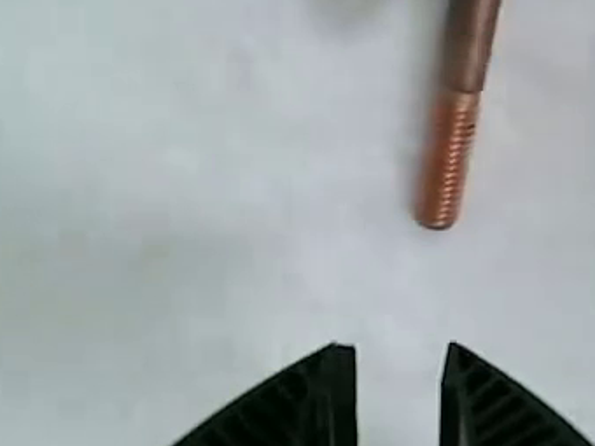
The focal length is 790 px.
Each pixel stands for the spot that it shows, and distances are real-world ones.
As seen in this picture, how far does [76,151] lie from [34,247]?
0.085 ft

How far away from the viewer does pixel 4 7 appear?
6.90 inches

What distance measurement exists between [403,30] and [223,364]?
0.089 meters

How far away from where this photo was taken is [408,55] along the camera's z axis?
0.165 meters

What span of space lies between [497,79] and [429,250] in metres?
0.041

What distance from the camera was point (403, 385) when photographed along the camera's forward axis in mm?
189

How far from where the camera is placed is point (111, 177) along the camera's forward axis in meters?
0.183

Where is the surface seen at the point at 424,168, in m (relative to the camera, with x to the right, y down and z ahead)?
(0.027, -0.012, 0.167)

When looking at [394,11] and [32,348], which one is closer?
[394,11]

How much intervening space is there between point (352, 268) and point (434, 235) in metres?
0.021

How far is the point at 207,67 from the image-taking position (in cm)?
17.2

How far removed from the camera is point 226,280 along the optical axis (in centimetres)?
18.7

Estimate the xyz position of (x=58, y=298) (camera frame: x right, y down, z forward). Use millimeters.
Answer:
(-56, 18, 194)

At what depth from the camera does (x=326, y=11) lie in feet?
0.541

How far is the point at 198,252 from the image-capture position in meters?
0.185

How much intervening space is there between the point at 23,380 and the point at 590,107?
0.149 m

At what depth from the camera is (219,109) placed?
0.174m

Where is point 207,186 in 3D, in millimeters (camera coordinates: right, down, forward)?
(-20, -8, 180)

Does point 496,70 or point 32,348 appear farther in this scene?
point 32,348
